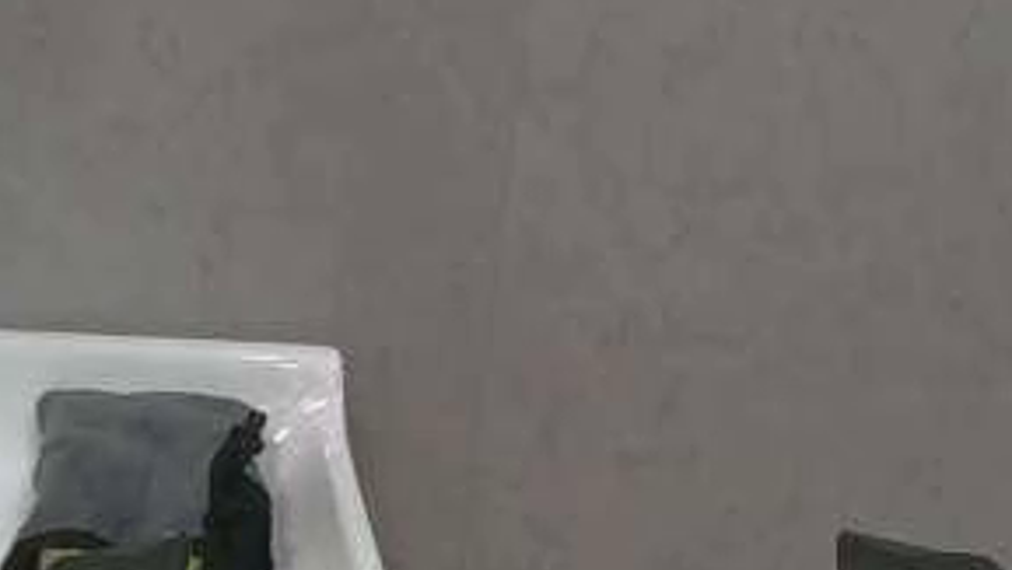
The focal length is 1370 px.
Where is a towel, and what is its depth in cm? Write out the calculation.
Location: (138, 505)
Opposite edges: (32, 496), (269, 514)
Span in pixels = sqrt((269 - 32)^2 + (514 - 496)^2) = 238 px
Actual span ≈ 10.1 cm
Distance = focal length * actual span / span in pixels = 1370 * 10.1 / 238 = 58.1 cm
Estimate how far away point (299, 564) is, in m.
0.58
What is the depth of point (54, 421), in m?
0.65
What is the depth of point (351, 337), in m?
0.75
